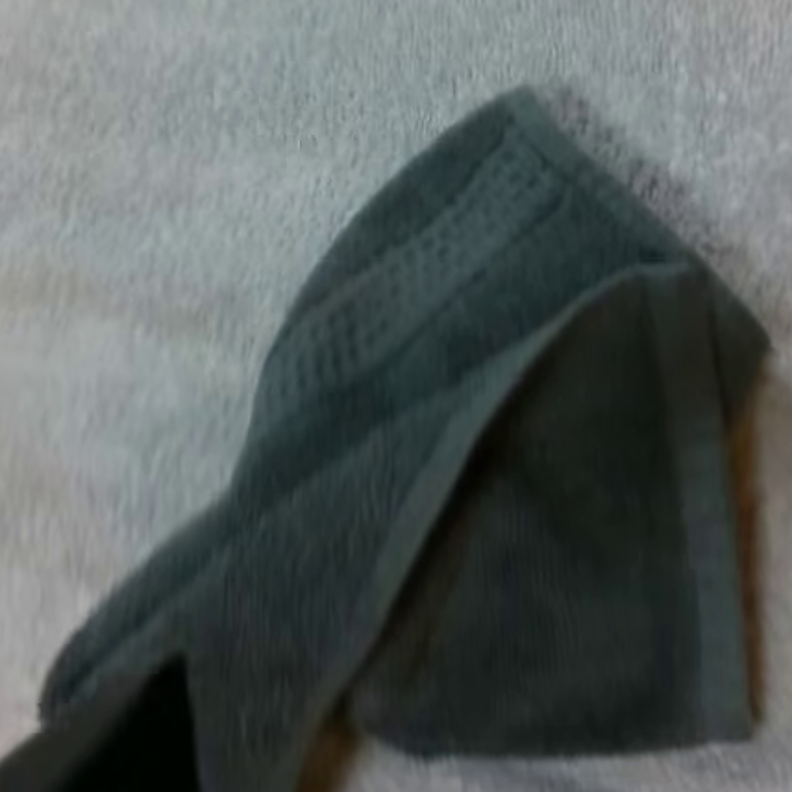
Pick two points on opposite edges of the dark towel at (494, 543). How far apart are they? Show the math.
Actual size: about 17.1 cm
Opposite edges: (258, 387), (748, 711)
Size in the image = sqrt((748 - 258)^2 + (711 - 387)^2) = 587 px
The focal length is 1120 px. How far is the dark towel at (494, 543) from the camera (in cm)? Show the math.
Depth = focal length * actual size / size in the image = 1120 * 17.1 / 587 = 32.6 cm
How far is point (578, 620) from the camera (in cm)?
31.1
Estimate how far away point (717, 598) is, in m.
0.307
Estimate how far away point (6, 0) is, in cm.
46.0
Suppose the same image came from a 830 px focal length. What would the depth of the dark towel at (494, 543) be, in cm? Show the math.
Depth = focal length * actual size / size in the image = 830 * 17.1 / 587 = 24.2 cm
